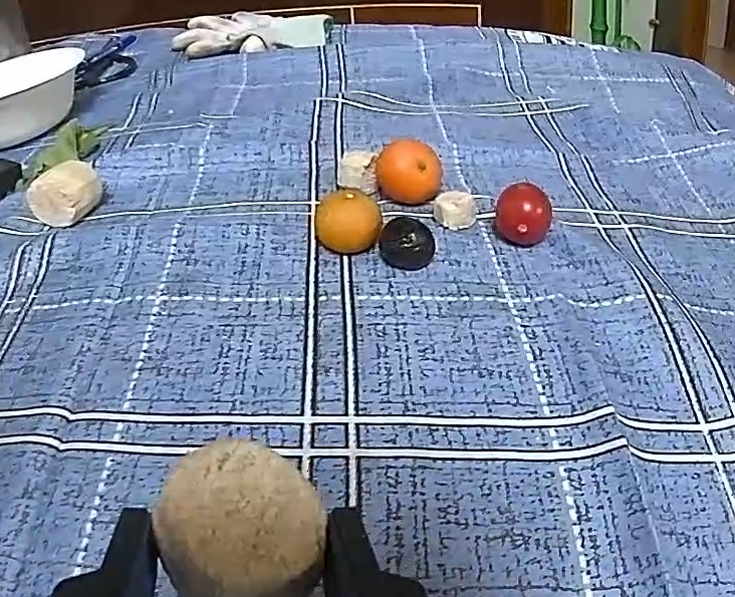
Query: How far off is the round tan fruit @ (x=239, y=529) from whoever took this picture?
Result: 9.5 cm from the camera.
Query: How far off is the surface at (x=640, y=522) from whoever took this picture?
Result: 18.0 cm from the camera.
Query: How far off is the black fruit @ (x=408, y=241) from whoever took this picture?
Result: 28.0 cm from the camera.
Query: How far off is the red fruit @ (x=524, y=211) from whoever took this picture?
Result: 29.3 cm from the camera.
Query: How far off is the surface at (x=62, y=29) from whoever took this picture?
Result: 91.4 cm from the camera.
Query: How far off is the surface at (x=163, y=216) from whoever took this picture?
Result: 32.8 cm from the camera.
